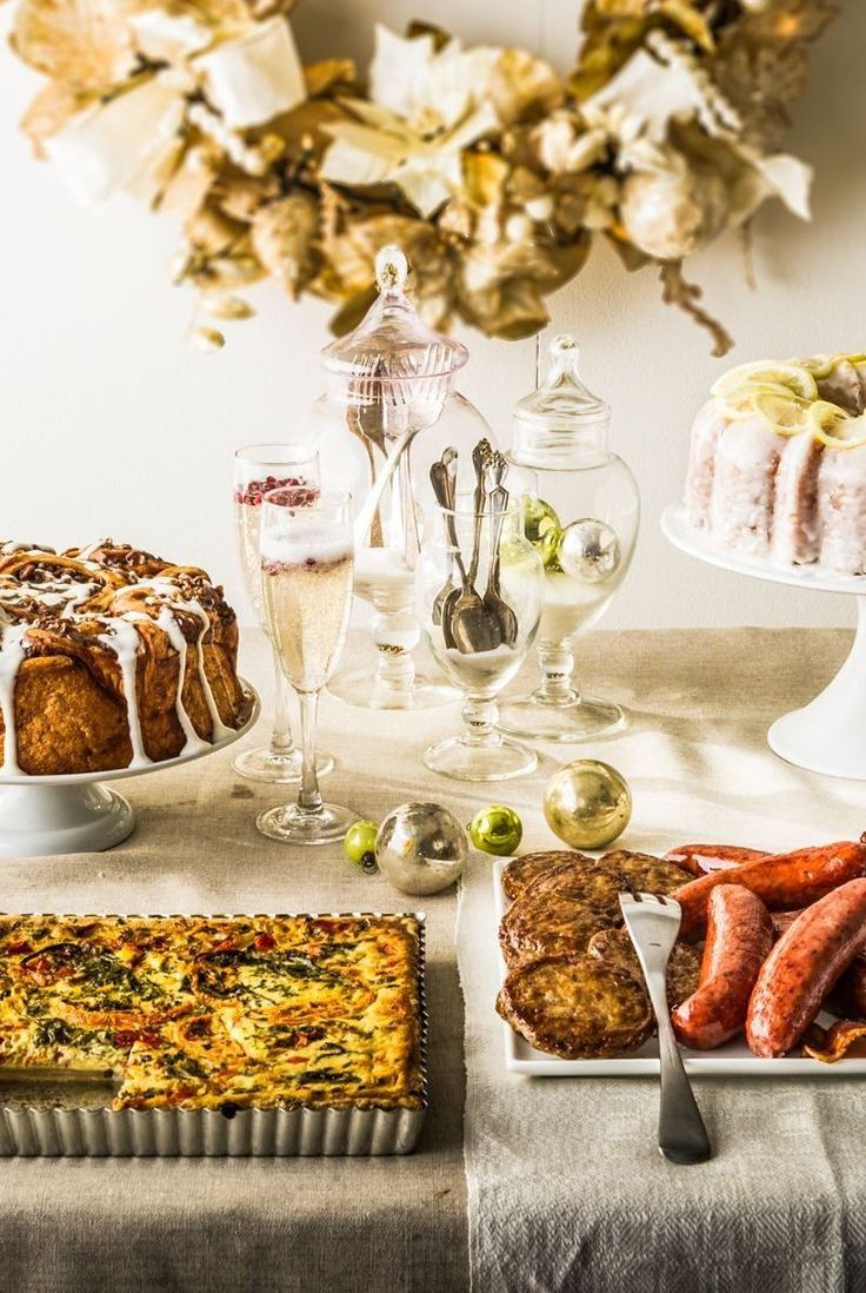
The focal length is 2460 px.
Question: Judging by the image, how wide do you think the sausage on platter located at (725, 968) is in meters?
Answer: From the image, the width of the sausage on platter located at (725, 968) is estimated at 0.03 metres.

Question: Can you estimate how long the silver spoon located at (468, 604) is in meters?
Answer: Measured end to end, the silver spoon located at (468, 604) is approximately 0.12 metres.

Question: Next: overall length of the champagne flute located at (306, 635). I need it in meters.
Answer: Along its longest axis, the champagne flute located at (306, 635) measures 0.23 metres.

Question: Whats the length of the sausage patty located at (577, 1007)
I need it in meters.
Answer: The length of the sausage patty located at (577, 1007) is about 0.08 metres.

